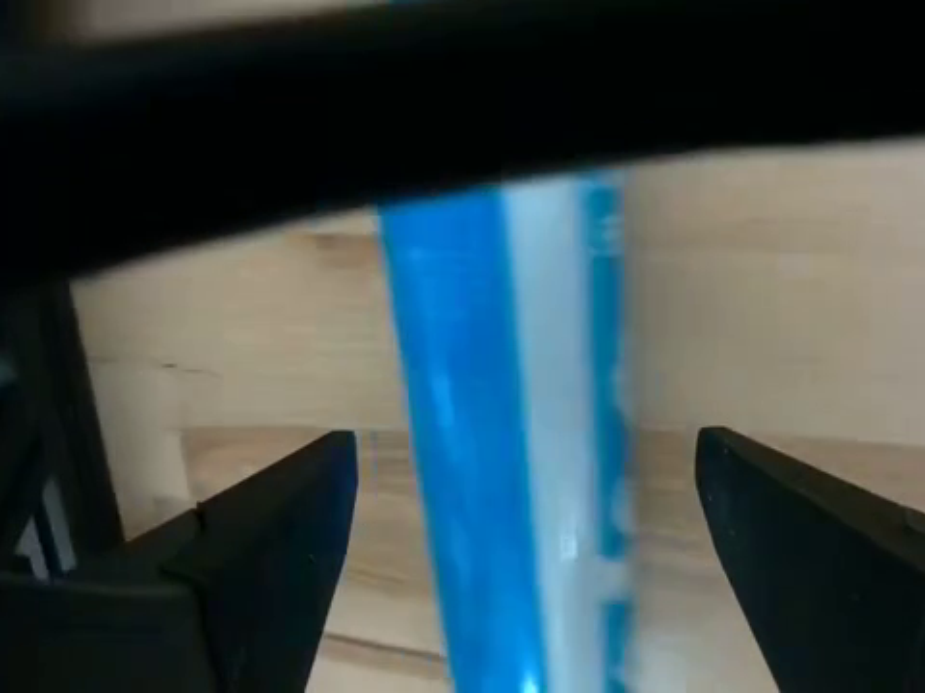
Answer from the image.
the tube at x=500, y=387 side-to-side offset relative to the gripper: Left: 0.5 cm.
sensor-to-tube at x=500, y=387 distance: 12.8 cm.
